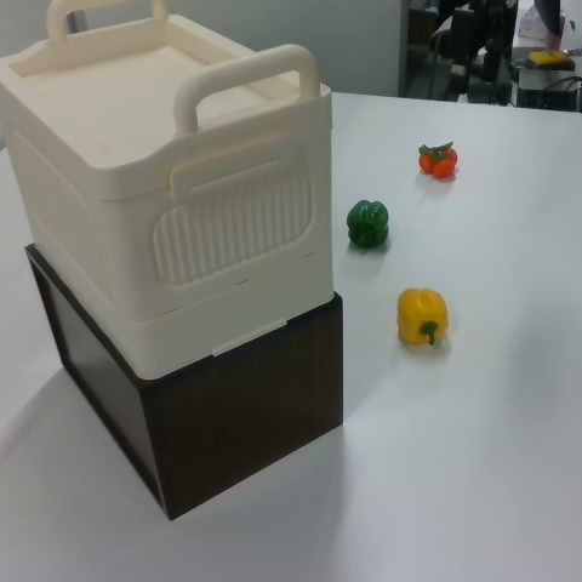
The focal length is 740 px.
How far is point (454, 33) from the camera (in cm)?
91.8
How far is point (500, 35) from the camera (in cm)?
97.8
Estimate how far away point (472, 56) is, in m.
0.937
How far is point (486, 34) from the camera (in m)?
0.937
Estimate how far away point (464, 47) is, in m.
0.914
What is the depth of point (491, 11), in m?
0.938
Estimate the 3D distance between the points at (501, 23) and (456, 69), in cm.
8.6
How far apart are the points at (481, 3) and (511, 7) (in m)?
0.094
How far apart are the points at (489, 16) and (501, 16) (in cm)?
2.9
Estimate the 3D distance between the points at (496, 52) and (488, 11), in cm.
9.2
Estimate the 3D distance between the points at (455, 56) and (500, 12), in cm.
10.0
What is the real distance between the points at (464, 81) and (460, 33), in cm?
6.6
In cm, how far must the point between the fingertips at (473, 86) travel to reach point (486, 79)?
4.4
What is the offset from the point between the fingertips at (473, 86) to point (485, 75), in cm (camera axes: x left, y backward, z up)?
-2.4, -3.0, 2.3
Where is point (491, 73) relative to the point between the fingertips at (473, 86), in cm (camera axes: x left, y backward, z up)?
-3.0, -2.3, 2.5
